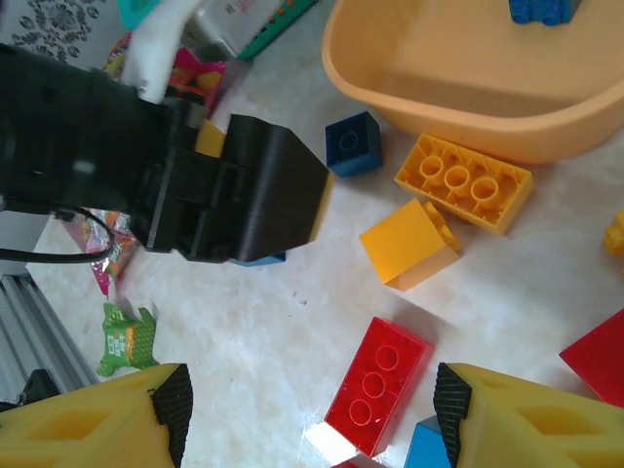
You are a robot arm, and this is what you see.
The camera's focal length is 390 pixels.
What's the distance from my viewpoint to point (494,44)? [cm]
23
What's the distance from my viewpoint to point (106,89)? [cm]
15
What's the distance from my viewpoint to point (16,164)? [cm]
13
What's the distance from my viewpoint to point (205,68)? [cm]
35
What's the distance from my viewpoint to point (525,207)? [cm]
20
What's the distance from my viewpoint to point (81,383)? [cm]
39
